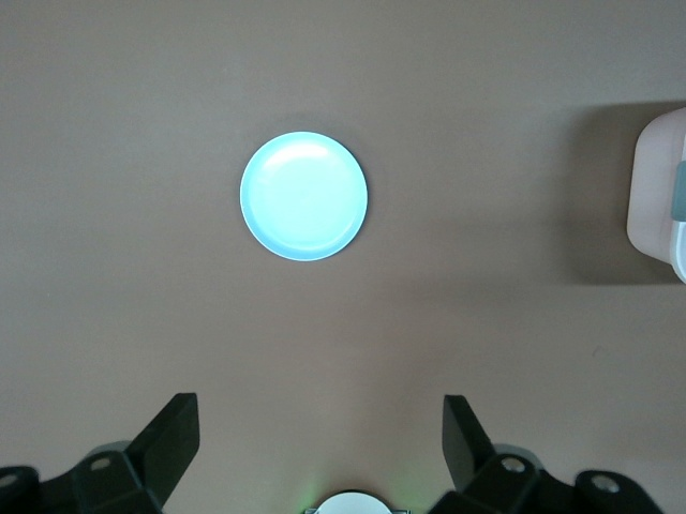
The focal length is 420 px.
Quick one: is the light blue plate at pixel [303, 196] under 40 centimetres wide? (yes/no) Yes
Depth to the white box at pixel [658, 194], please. 50 centimetres
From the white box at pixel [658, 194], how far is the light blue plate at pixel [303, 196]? 46 centimetres
